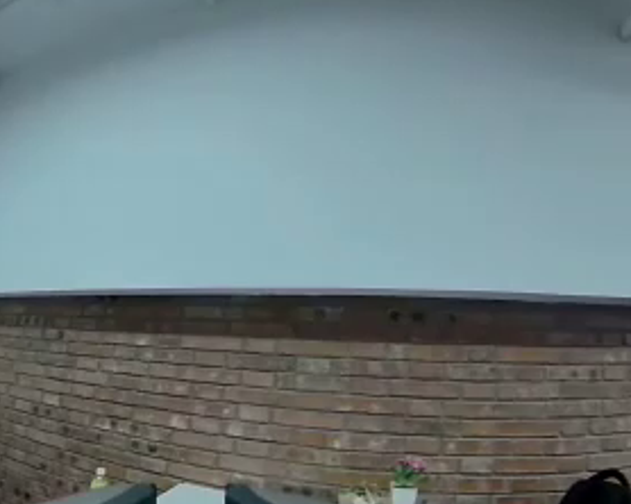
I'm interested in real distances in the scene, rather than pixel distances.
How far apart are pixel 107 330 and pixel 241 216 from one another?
2.310 feet

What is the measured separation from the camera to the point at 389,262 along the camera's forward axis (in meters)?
1.072

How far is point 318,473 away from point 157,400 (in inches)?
24.18

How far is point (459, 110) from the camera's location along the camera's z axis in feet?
4.216

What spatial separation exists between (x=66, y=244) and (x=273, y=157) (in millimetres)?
888

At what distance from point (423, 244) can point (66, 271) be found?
1283 mm

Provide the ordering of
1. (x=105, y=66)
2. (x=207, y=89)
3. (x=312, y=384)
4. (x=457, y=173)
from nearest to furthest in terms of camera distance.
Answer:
(x=312, y=384), (x=457, y=173), (x=207, y=89), (x=105, y=66)

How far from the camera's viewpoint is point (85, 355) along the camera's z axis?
1.117 meters

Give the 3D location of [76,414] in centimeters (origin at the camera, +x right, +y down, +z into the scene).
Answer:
(-91.6, 62.9, 101.7)

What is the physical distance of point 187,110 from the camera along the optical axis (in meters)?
1.358

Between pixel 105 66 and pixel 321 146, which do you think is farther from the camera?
pixel 105 66

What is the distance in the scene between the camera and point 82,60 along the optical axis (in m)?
1.631

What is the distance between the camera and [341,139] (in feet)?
4.093

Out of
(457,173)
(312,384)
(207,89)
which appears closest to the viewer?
(312,384)

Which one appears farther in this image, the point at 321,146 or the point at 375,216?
the point at 321,146

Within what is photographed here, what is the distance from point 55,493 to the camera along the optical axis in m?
0.874

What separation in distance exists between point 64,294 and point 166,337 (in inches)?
19.05

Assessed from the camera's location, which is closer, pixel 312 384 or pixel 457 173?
pixel 312 384

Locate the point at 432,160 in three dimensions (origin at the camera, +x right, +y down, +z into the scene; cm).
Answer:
(39.3, -30.7, 120.4)

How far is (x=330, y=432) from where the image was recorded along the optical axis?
1011mm

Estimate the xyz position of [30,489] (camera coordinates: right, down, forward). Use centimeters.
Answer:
(-113.6, 98.3, 87.0)

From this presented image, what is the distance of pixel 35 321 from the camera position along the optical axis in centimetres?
118.2

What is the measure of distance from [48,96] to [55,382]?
64.03 inches
